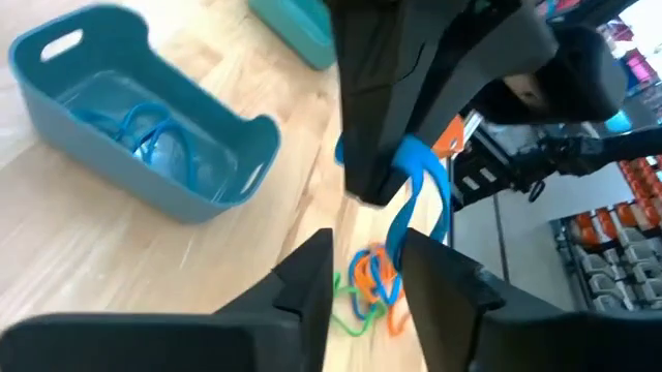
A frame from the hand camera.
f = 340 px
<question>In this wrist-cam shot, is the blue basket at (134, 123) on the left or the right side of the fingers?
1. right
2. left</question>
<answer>2</answer>
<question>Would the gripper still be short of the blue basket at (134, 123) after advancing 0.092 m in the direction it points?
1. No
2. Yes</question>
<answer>2</answer>
